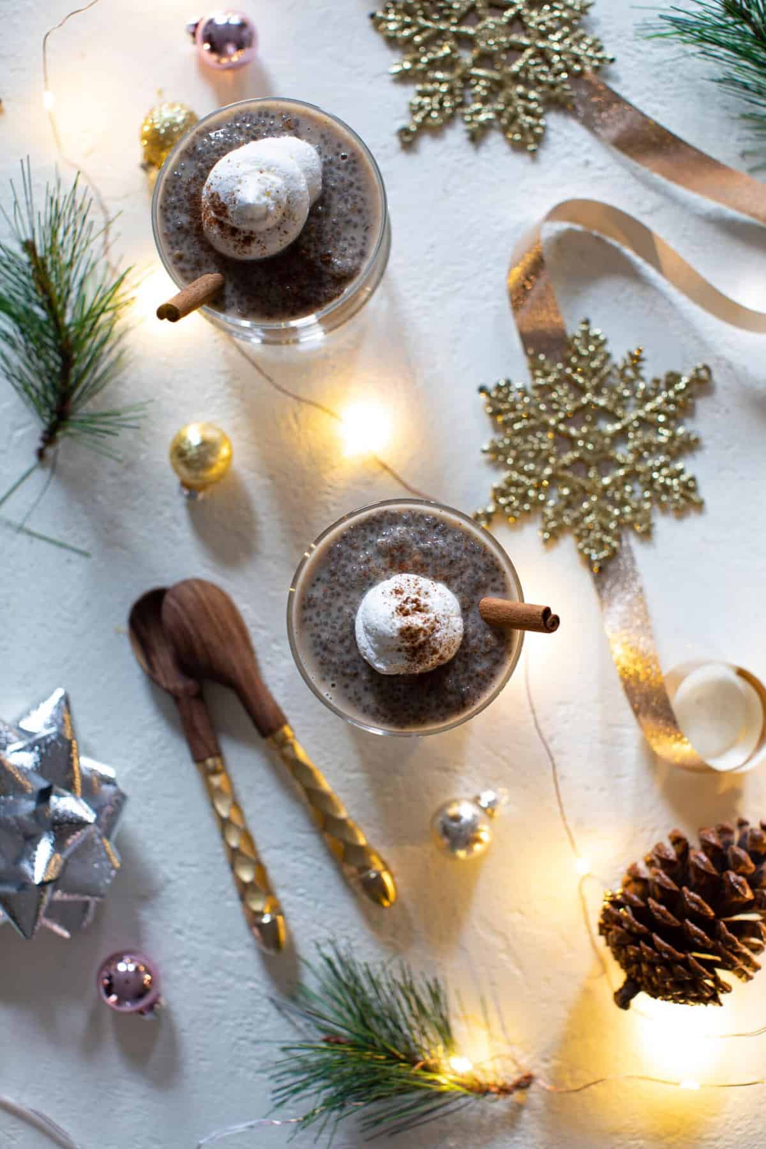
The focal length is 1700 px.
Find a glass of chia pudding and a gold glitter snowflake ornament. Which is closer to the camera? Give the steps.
Glass of chia pudding: at (274, 218), depth ≈ 57.1 cm
Gold glitter snowflake ornament: at (592, 446), depth ≈ 64.1 cm
Comparison: 57.1 < 64.1
Closer: glass of chia pudding
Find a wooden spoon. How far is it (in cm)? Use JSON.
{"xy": [210, 770], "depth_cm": 63.3}
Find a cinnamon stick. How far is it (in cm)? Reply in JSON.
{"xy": [519, 616], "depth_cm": 55.7}
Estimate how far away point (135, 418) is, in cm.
64.6
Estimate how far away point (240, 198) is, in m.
0.566
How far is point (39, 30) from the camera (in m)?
0.653
